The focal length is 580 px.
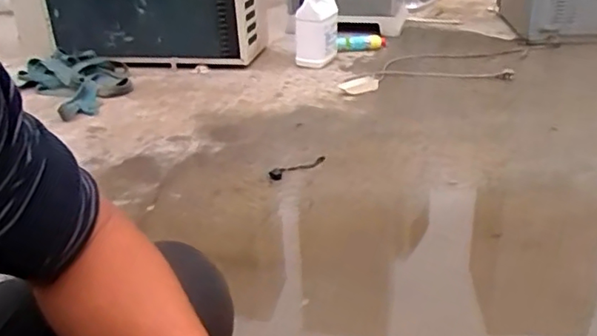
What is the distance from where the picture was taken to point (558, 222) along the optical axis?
1.16 metres

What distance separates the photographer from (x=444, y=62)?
224.5 cm

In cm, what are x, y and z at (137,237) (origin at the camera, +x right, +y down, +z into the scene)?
(-12.3, 5.3, 44.4)

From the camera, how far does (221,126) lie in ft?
5.81

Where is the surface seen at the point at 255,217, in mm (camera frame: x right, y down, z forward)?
(-97, 112, 1319)

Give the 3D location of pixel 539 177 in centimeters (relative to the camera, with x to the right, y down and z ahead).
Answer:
(55.8, 2.1, 134.7)

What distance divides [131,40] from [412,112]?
48.38 inches

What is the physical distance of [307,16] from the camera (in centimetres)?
222.7

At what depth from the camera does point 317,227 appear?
48.99 inches

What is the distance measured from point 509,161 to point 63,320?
122.6cm

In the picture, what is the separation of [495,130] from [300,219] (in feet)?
2.18

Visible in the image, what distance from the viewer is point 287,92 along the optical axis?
2028 mm

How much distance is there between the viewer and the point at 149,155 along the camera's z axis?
1606mm

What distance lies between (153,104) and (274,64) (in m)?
0.54

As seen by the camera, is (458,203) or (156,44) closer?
(458,203)

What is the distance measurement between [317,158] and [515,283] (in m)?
0.62

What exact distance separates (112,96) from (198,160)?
27.94 inches

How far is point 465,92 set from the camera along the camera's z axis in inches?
74.76

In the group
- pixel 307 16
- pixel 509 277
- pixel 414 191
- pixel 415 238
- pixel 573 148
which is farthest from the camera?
pixel 307 16

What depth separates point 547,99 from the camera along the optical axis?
6.031 ft

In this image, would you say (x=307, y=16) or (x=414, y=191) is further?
(x=307, y=16)

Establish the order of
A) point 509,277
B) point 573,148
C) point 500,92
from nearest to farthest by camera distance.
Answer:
1. point 509,277
2. point 573,148
3. point 500,92

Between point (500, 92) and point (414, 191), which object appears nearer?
point (414, 191)
